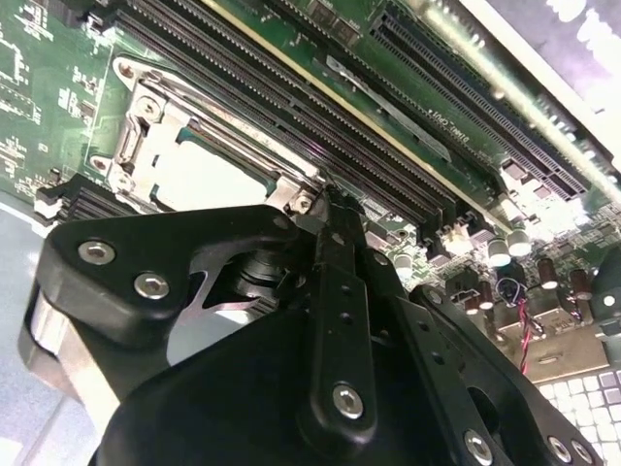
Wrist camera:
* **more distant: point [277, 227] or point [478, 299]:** point [478, 299]
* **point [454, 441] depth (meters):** 0.062
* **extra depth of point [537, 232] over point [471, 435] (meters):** 0.091
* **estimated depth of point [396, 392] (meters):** 0.077
